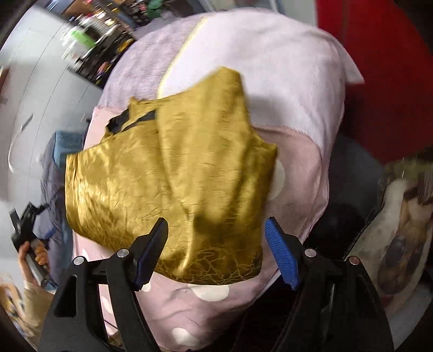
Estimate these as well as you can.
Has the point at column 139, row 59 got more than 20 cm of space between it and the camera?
Yes.
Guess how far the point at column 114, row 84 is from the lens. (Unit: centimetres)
38.5 cm.
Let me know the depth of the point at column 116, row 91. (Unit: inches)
14.7 in.
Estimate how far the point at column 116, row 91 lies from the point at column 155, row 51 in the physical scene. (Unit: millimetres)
161 mm.
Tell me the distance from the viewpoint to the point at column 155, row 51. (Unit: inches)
12.7 in.
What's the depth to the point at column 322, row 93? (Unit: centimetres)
13.9 cm.
